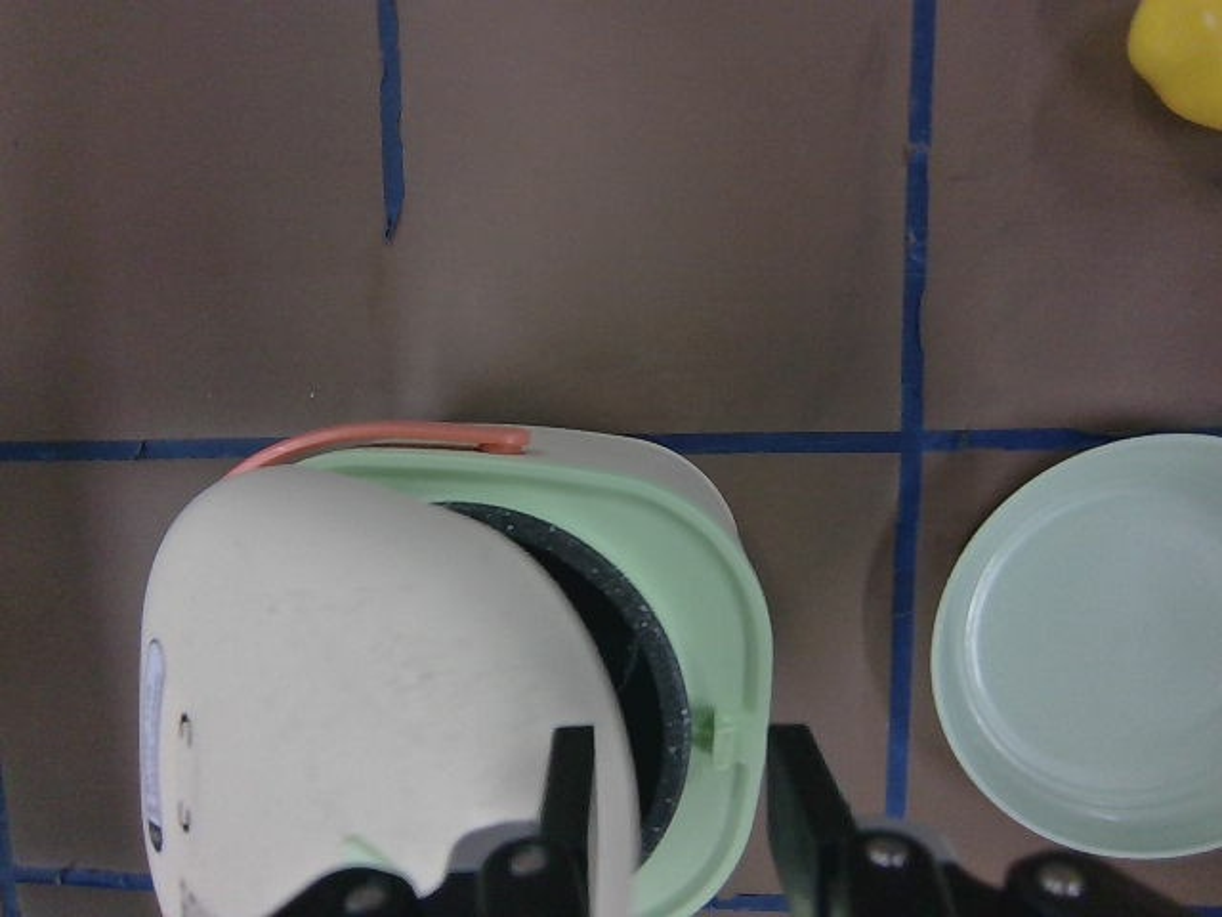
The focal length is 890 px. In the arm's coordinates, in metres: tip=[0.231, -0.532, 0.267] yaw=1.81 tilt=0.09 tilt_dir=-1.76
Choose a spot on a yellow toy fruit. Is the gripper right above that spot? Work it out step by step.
Yellow toy fruit: pixel (1173, 33)
Where the gripper would land: (685, 632)
Error right in the image ≈ 0.197 m
Error up in the image ≈ 0.210 m
Image right, in the arm's axes = (cos(yaw), sin(yaw)) = (cos(1.81), sin(1.81)) = (-0.237, 0.972)
Image up, in the arm's axes = (-sin(yaw), cos(yaw)) = (-0.972, -0.237)
Move = error right × image right + error up × image up = 0.197 × (-0.237, 0.972) + 0.210 × (-0.972, -0.237) = (-0.251, 0.142) m
Target = tip + move = (0.231, -0.532) + (-0.251, 0.142) = (-0.020, -0.390) m
Length of the move = √((-0.251)² + 0.142²) = 0.288 m
Lined up (within 0.02 m)? 0.288 ≥ 0.02, so no
